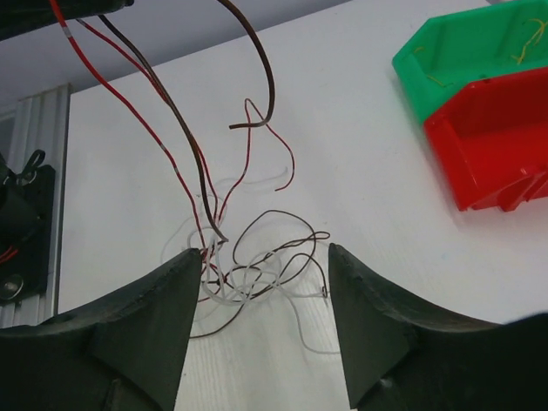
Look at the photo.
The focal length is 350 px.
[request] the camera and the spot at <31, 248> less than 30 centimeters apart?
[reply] no
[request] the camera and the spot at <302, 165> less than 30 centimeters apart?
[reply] no
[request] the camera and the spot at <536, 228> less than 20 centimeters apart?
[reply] no
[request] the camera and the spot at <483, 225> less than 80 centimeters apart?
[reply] yes
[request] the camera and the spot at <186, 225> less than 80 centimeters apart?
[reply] yes
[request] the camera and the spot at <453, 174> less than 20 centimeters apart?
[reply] no
